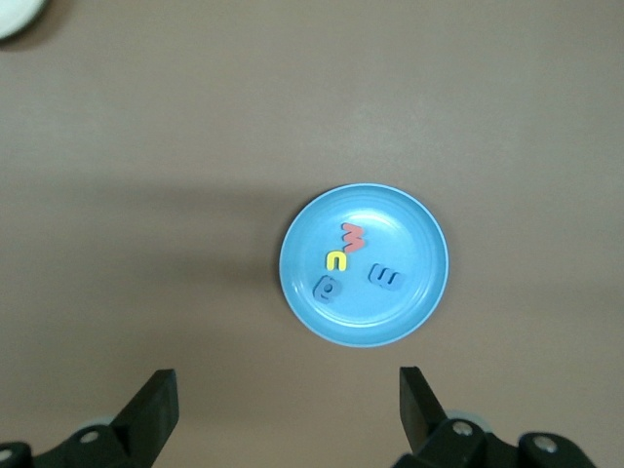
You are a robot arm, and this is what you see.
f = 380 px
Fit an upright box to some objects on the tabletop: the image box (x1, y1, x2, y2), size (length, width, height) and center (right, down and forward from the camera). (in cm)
- blue plate: [280, 183, 448, 347], [19.2, 19.1, 1.8], [6.1, 3.9, 45.4] cm

